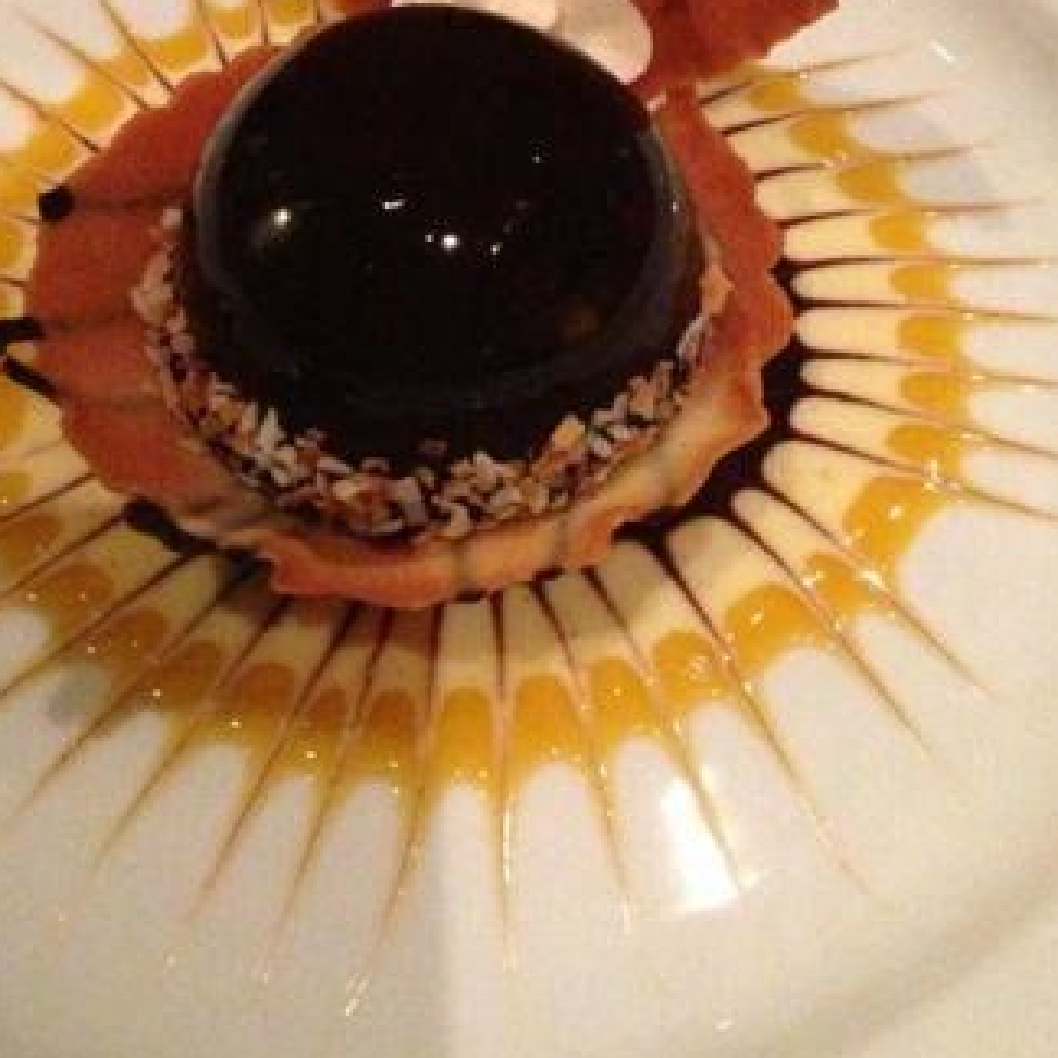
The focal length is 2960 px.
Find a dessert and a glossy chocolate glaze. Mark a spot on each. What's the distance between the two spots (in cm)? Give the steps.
Dessert: at (452, 112), depth ≈ 36.4 cm
Glossy chocolate glaze: at (439, 236), depth ≈ 35.7 cm
Offset across the image ≈ 1.5 cm
Depth offset = 36.4 - 35.7 = 0.7 cm
Distance = √(offset across the image² + depth offset²) = √(1.5² + 0.7²) = 1.7 cm
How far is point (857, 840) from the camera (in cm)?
34.6
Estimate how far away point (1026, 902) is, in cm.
33.6
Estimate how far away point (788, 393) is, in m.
0.39
